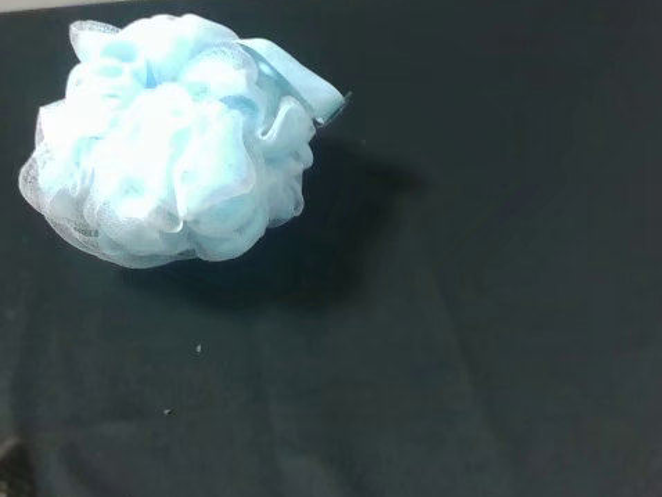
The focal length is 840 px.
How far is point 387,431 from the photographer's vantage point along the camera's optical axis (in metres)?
0.405

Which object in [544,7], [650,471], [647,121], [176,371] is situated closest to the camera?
[650,471]

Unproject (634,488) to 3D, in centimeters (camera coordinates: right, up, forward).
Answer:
(13.6, -10.7, 38.2)

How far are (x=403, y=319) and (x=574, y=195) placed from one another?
133 millimetres

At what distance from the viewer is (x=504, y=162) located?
51.7cm

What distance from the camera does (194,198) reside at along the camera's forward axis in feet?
1.309

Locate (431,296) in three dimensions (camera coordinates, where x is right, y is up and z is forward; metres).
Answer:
(0.054, -0.026, 0.454)

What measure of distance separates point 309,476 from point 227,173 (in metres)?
0.148

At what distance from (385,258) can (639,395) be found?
0.149 metres

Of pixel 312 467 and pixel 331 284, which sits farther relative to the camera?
pixel 331 284

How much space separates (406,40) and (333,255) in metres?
0.203

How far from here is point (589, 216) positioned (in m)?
0.485

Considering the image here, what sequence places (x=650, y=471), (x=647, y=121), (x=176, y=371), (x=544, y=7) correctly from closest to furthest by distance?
(x=650, y=471), (x=176, y=371), (x=647, y=121), (x=544, y=7)

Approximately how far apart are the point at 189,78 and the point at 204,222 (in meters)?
0.077

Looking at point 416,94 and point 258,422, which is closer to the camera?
point 258,422

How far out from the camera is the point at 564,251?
1.540 ft

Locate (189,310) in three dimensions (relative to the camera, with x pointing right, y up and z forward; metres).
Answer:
(-0.077, -0.034, 0.458)

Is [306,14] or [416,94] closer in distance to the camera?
[416,94]

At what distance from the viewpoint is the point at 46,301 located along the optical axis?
0.468m

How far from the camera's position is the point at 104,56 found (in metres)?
0.423

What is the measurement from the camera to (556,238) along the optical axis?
0.476m

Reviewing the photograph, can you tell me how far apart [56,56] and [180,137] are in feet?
0.852

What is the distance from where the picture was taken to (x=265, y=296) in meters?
0.461
